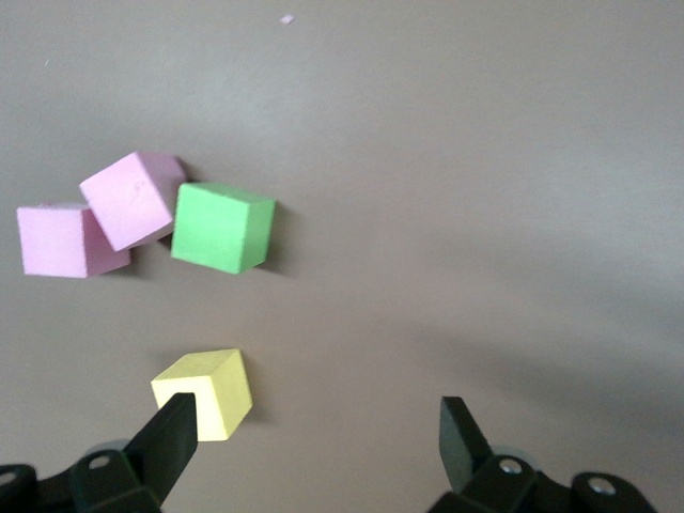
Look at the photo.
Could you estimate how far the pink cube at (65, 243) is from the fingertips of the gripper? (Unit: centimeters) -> 30.7 cm.
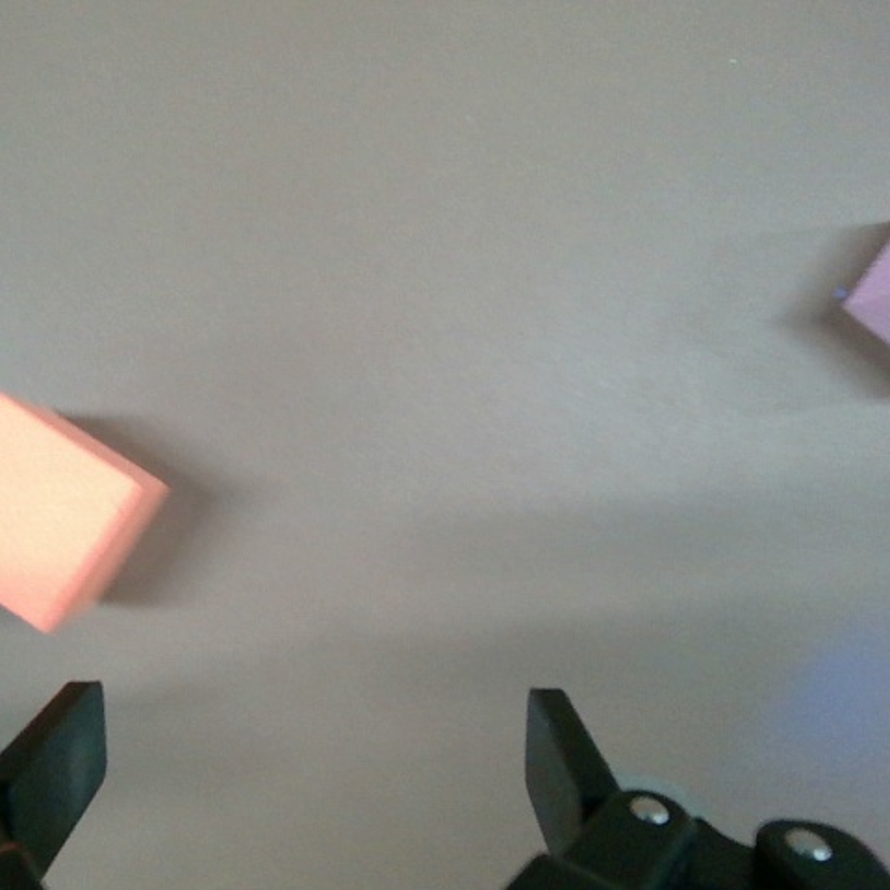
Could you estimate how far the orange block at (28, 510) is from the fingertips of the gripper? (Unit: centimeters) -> 13.6 cm.
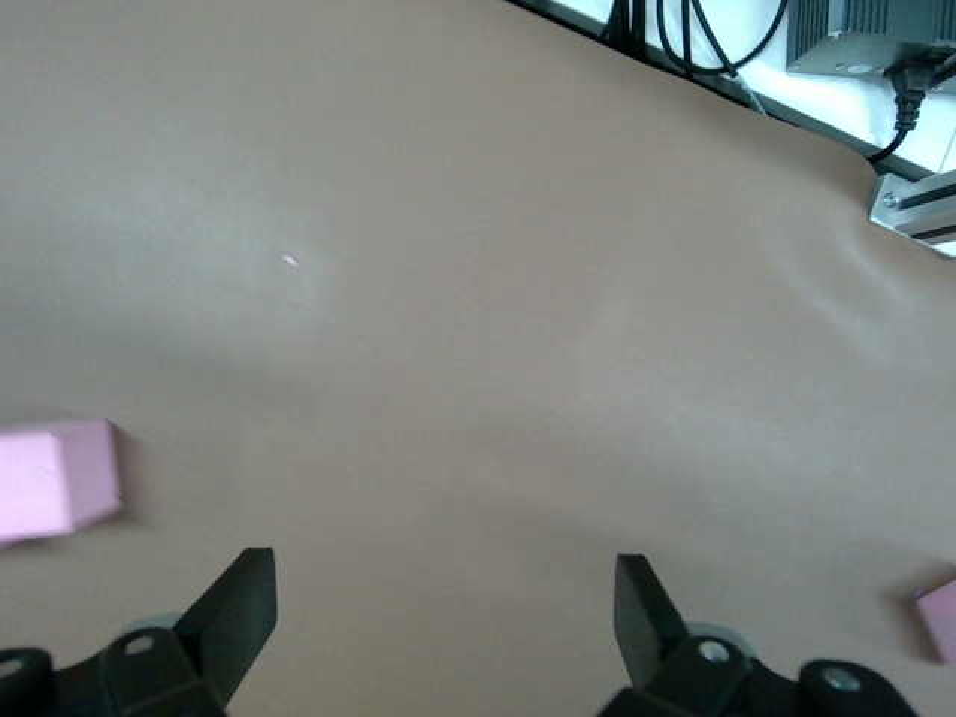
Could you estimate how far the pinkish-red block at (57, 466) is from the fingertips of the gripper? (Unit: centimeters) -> 32.5 cm.
